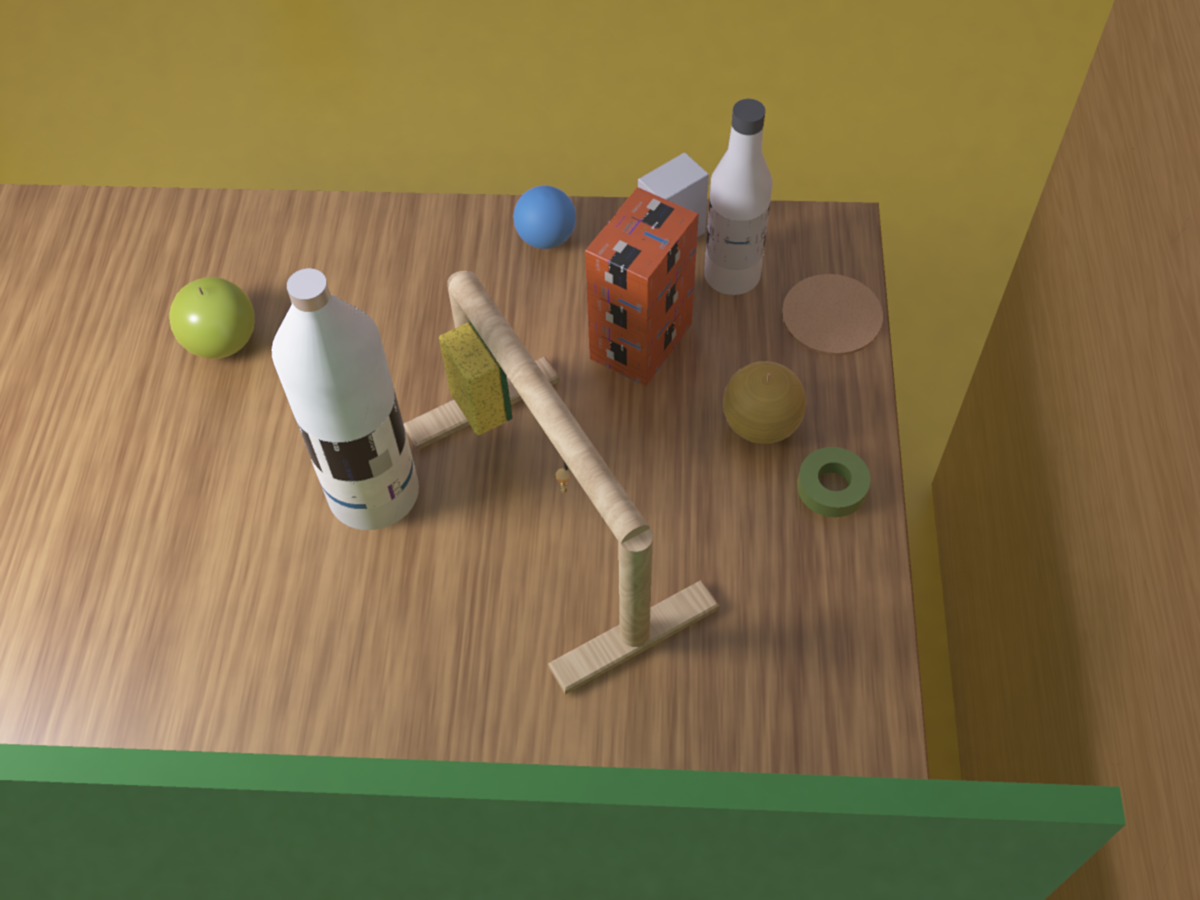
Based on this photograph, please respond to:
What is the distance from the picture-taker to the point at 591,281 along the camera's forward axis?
4.074ft

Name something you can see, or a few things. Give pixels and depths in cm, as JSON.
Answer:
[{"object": "sponge", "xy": [475, 379], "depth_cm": 115.1}]

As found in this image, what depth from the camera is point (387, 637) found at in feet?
3.908

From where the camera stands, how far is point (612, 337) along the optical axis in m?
1.296

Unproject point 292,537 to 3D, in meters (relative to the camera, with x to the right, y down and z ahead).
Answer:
(-0.290, 0.083, 1.248)

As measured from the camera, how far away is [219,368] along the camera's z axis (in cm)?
135.4

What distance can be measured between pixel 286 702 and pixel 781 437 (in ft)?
1.687

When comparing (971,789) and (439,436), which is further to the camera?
(439,436)

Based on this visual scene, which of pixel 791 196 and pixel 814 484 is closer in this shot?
pixel 814 484

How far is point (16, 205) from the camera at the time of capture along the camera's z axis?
4.855 ft

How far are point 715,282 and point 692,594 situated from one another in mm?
363

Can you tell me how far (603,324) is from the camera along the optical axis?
128.7cm

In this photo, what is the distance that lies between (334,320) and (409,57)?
1.604 meters

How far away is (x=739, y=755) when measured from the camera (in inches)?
44.36

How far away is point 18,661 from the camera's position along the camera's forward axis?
1.186 m

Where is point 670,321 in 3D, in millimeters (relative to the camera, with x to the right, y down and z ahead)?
(70, -127, 1305)

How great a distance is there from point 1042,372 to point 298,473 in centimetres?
79.1

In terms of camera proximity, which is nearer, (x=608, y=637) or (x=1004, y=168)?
(x=608, y=637)
